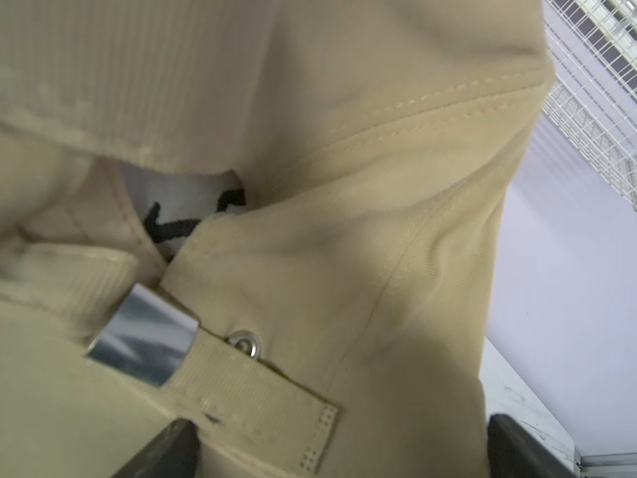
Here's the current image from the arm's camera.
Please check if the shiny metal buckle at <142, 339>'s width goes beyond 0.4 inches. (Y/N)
Y

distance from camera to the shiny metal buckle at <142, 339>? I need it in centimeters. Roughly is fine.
9

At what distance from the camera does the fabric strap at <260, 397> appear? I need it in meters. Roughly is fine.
0.09

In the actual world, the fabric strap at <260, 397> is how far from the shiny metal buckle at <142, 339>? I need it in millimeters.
35

